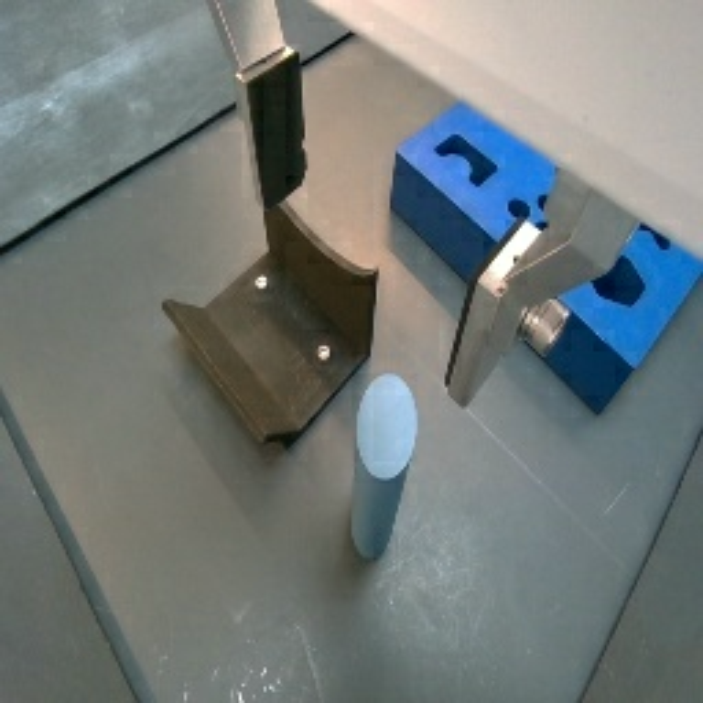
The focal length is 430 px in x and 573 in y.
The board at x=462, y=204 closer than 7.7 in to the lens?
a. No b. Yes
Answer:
a. No
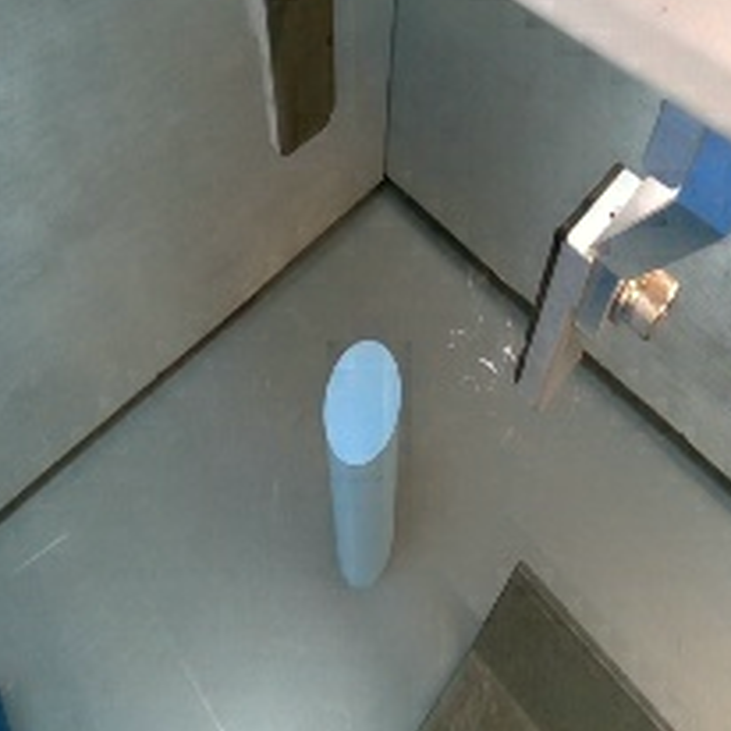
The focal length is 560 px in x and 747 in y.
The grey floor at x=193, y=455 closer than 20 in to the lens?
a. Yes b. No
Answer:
a. Yes
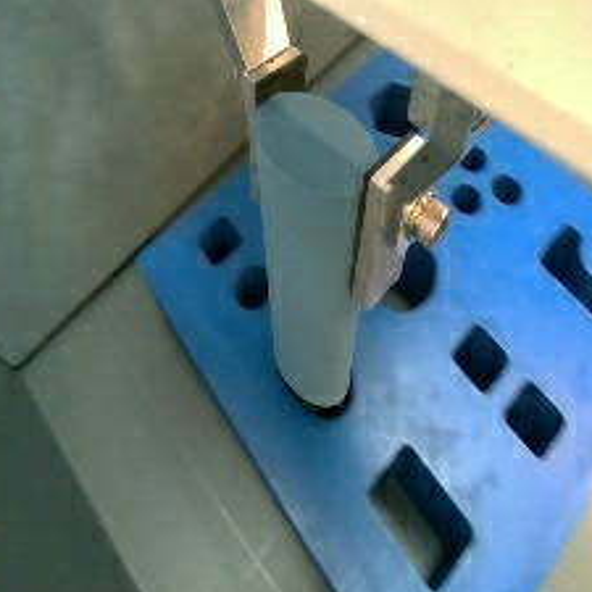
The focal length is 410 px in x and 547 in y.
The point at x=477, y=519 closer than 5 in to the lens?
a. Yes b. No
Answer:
b. No
